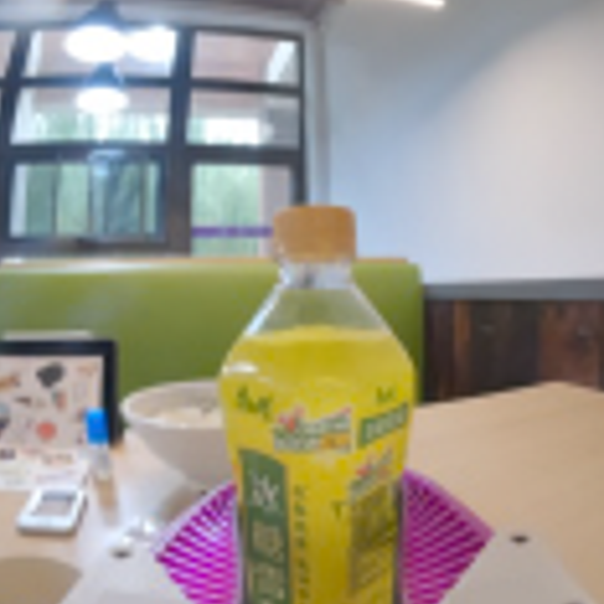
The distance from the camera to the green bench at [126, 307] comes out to 1.20 m.
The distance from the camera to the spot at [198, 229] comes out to 3.09 m.
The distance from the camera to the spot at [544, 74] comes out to 1.13 m.
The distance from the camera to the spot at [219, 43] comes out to 3.07 m.
